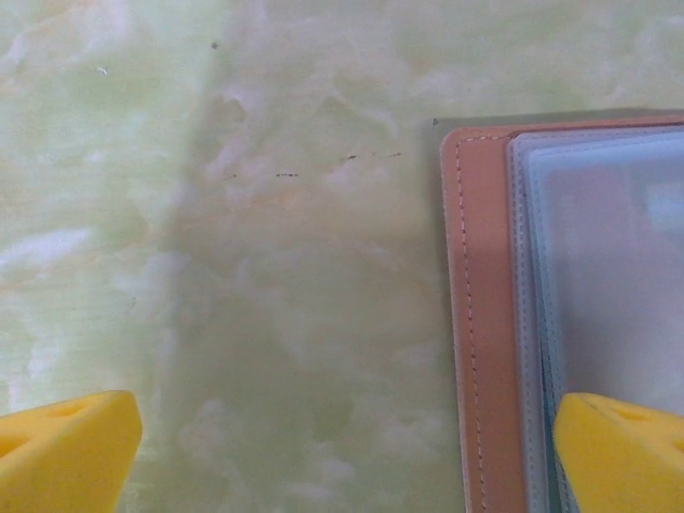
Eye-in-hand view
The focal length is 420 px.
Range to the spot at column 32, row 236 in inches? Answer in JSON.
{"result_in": 4.2}
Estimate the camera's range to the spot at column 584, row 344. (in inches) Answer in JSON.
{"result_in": 3.9}
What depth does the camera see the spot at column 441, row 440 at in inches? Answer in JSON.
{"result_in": 4.0}
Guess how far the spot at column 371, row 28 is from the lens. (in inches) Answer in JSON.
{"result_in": 4.4}
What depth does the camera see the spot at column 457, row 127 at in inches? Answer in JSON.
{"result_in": 4.3}
